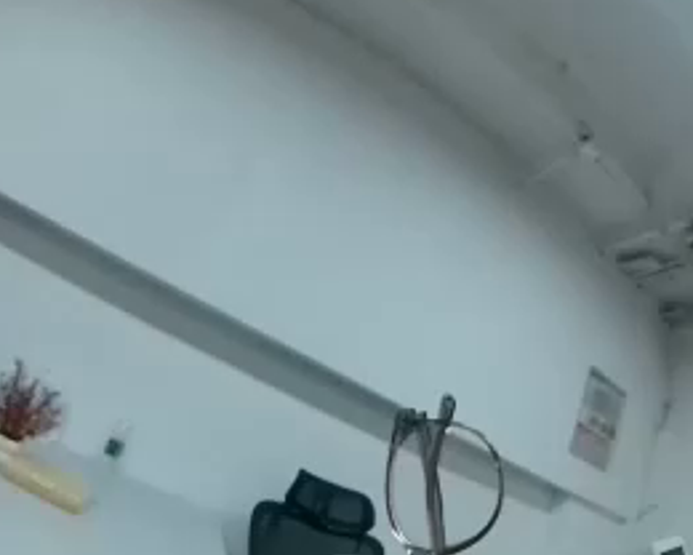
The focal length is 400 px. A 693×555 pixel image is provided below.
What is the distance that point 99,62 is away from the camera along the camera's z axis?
5.112 feet

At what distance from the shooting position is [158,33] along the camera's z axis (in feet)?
5.553

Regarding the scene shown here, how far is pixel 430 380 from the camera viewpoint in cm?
169.2

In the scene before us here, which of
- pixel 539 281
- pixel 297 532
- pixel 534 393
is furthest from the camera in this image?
pixel 539 281

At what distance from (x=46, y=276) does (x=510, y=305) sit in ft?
6.872

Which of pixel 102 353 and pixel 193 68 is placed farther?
pixel 193 68

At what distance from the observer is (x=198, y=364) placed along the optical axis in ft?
4.958

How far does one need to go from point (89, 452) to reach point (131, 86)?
149.1cm

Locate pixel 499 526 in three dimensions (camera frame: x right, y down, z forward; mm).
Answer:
(814, 1270, 1753)

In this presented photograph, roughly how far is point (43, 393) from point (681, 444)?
10.912 ft

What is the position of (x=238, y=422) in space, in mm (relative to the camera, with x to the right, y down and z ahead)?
(-436, 569, 1500)

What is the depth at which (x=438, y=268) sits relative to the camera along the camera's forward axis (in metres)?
1.864

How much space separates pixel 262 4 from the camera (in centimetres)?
193.7

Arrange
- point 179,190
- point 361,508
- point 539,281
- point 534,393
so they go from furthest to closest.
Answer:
point 539,281 → point 534,393 → point 179,190 → point 361,508

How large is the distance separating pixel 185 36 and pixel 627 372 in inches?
121.84

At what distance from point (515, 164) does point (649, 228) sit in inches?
34.77

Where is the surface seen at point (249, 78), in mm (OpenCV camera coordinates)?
(-432, -912, 1784)

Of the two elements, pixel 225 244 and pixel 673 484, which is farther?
pixel 673 484

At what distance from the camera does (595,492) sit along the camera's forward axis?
1.913 meters

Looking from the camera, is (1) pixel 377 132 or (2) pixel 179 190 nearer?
(2) pixel 179 190

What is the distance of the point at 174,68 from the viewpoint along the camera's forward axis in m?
1.672

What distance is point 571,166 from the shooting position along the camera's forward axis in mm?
2142

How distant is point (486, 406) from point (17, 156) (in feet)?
7.452
